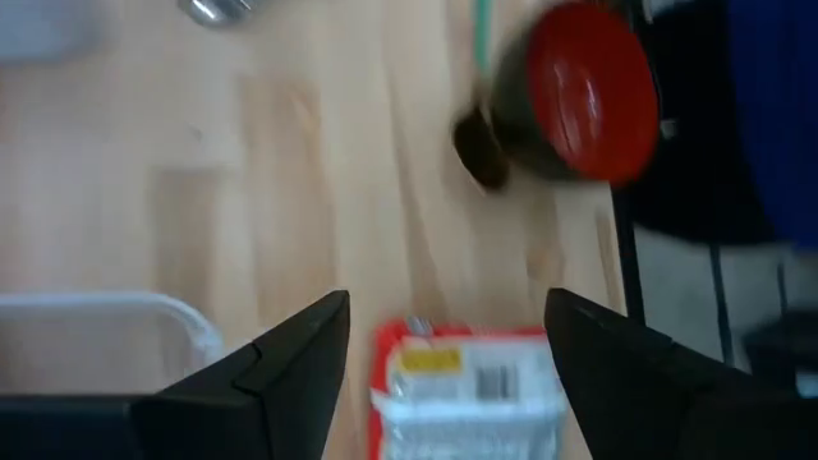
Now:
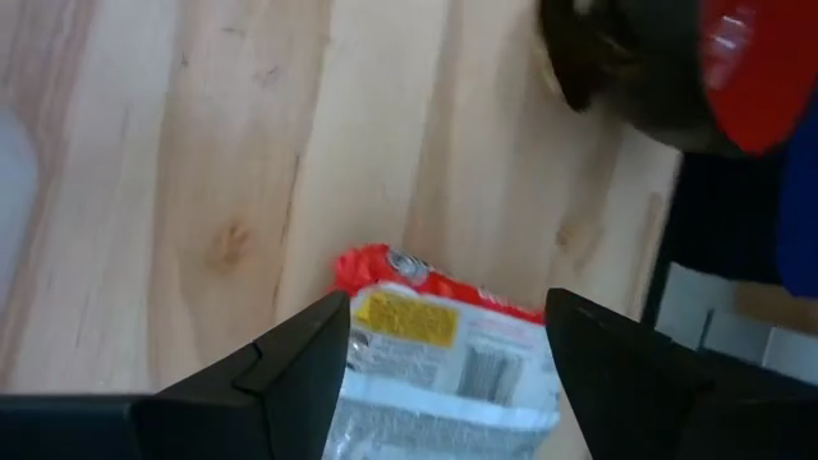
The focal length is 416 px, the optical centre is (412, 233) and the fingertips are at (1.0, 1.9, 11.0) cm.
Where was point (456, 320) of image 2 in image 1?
[461, 351]
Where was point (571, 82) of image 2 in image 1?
[489, 172]
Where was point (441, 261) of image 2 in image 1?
[441, 313]
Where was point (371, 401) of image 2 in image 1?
[420, 420]
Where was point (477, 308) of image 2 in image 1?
[473, 340]
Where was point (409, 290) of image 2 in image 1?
[423, 339]
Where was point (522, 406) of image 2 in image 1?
[529, 400]
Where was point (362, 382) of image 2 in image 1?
[410, 409]
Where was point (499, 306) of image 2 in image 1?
[489, 334]
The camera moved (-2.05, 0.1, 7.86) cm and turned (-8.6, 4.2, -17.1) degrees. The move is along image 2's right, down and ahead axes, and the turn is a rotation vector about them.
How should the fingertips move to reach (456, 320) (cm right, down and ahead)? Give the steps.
Same point in image 1: (461, 351)
Lens distortion: small
Without the rotation = (461, 351) rotated by (8.6, -4.2, 17.1) degrees = (403, 291)
Parallax in x = 403 − 456 = -53 px
Pixels from centre = 403 − 412 = -9 px
Depth = (focal length × move right − pixels from centre × move ahead) ÷ parallax = (416 × (-2.05) − (-9) × 7.86) ÷ (-53) = (-852.8 − (-70.74)) ÷ (-53) = -782.06 ÷ (-53) = 14.8 cm
Right of the camera = (x − centre x) × depth ÷ focal length = (456 − 412) × 14.8 ÷ 416 = 1.6 cm
Down from the camera = (y − centre y) × depth ÷ focal length = (320 − 233) × 14.8 ÷ 416 = 3.1 cm
From the fingertips = (right, down, depth) − fingertips = (1.6, 3.1, 14.8) − (1.0, 1.9, 11.0) = (0.6, 1.2, 3.8) cm
Would the fingertips close on that exact spot? no
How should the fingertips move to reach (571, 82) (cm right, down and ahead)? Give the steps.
Same point in image 1: (489, 172)
Lens distortion: small
Without the rotation = (489, 172) rotated by (8.6, -4.2, 17.1) degrees = (484, 130)
Parallax in x = 484 − 571 = -87 px
Pixels from centre = 484 − 412 = 72 px
Depth = (focal length × move right − pixels from centre × move ahead) ÷ parallax = (416 × (-2.05) − 72 × 7.86) ÷ (-87) = (-852.8 − 565.92) ÷ (-87) = -1418.72 ÷ (-87) = 16.3 cm
Right of the camera = (x − centre x) × depth ÷ focal length = (571 − 412) × 16.3 ÷ 416 = 6.2 cm
Down from the camera = (y − centre y) × depth ÷ focal length = (82 − 233) × 16.3 ÷ 416 = -5.9 cm
From the fingertips = (right, down, depth) − fingertips = (6.2, -5.9, 16.3) − (1.0, 1.9, 11.0) = (5.2, -7.8, 5.3) cm
Would the fingertips close on that exact spot? no
